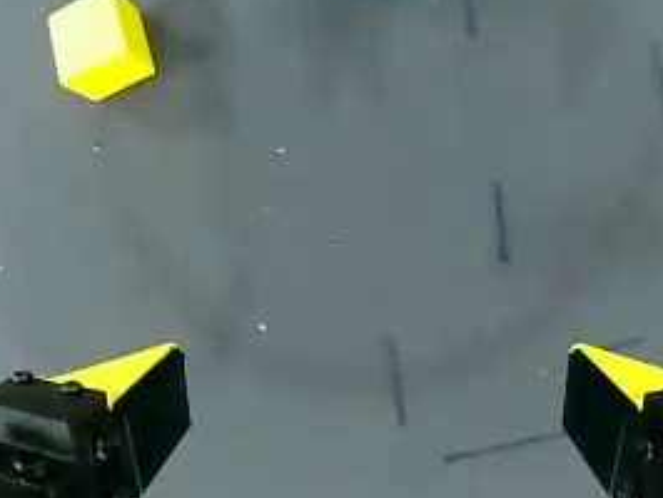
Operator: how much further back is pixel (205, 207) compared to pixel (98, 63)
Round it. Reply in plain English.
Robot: Taking pixel (98, 63) as the reference, pixel (205, 207) is farther away by 3 cm.
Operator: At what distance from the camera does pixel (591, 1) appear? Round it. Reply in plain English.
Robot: The camera sees pixel (591, 1) at a depth of 18 cm.
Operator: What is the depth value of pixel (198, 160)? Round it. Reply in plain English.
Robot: As far as I can tell, pixel (198, 160) is 20 cm from the camera.
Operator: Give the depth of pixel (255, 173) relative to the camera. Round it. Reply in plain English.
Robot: Relative to the camera, pixel (255, 173) sits at a depth of 19 cm.
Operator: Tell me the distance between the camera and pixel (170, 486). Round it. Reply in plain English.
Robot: The scene depth at pixel (170, 486) is 20 cm.
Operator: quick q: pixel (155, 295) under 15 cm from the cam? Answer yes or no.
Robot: No.
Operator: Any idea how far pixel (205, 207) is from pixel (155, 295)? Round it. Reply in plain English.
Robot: Pixel (205, 207) and pixel (155, 295) sit about 4 cm from each other.
